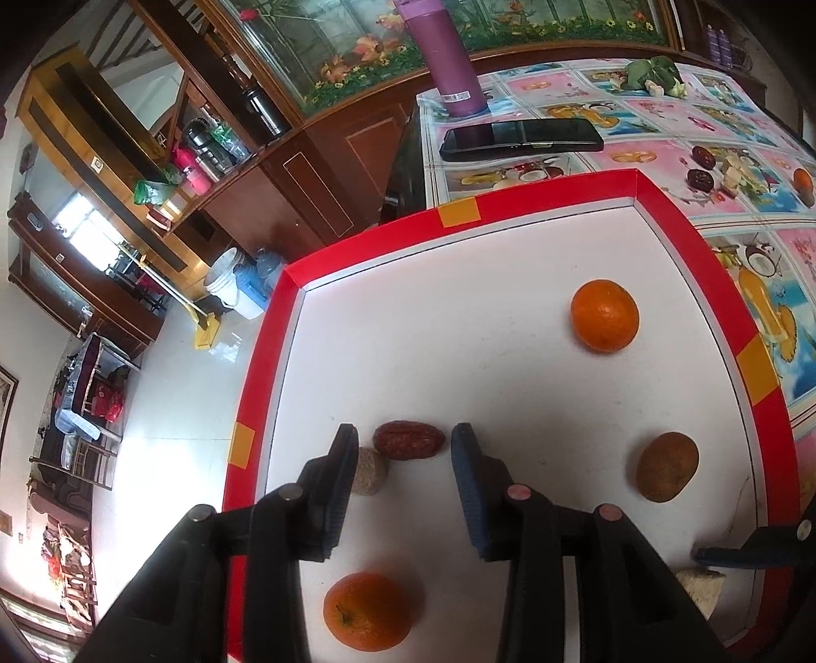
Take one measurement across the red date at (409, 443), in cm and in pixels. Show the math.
True span ≈ 1.6 cm
Opposite edges: (409, 421), (409, 460)
Span in the image = 460 - 421 = 39 px
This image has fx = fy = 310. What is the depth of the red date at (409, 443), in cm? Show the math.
Depth = focal length · true span / span in the image = 310 · 1.6 / 39 = 12.7 cm
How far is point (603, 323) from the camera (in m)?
0.10
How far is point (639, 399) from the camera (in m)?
0.10
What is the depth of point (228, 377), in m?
1.58
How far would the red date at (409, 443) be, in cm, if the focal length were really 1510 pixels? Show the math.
Depth = focal length · true span / span in the image = 1510 · 1.6 / 39 = 61.9 cm
